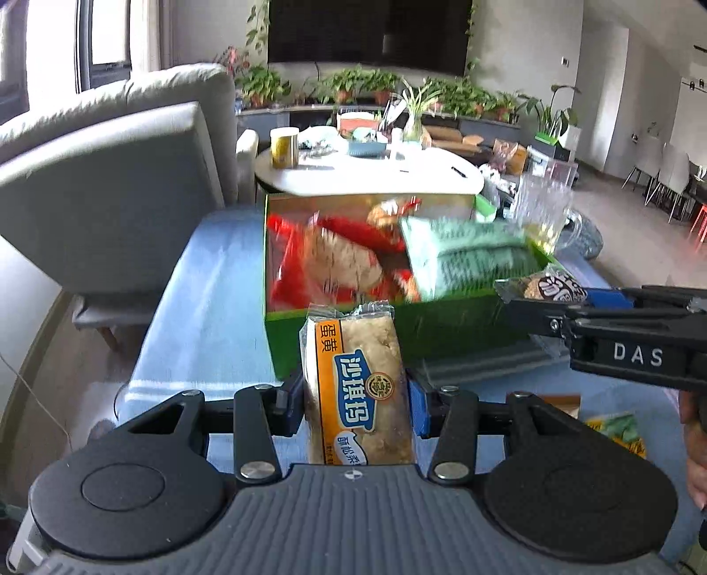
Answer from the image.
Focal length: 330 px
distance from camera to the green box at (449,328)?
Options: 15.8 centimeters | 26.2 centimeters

26.2 centimeters

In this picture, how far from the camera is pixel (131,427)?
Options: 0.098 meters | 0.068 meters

0.068 meters

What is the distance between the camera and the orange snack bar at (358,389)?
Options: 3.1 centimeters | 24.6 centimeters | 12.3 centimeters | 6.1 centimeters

12.3 centimeters

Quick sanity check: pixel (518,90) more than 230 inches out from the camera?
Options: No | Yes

No

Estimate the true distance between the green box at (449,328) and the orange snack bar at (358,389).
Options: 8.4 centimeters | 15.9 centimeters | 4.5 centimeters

15.9 centimeters

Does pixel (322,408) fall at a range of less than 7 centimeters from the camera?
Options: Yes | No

No

